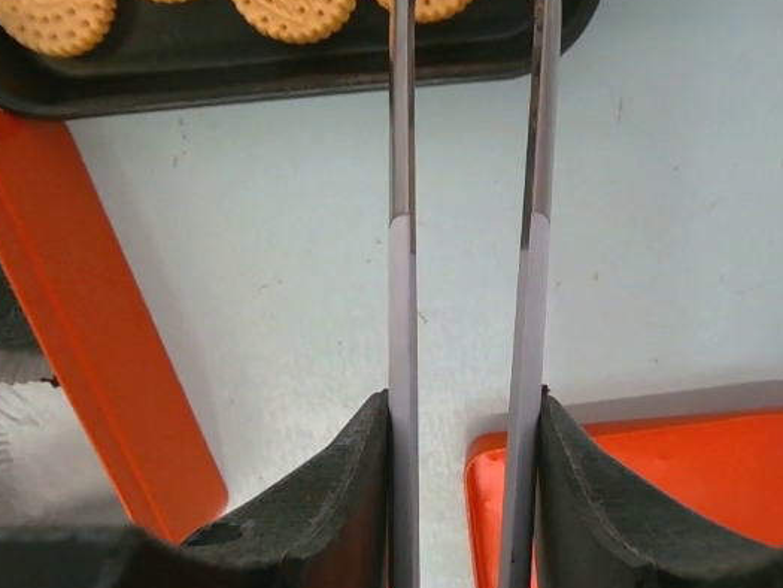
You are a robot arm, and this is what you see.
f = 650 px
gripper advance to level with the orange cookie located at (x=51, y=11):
159 mm
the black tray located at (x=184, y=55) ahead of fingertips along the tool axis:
158 mm
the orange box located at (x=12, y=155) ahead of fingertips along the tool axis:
111 mm
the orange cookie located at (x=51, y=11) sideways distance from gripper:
left: 153 mm
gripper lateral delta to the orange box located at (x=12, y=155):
left: 161 mm
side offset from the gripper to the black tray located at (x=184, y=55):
left: 109 mm
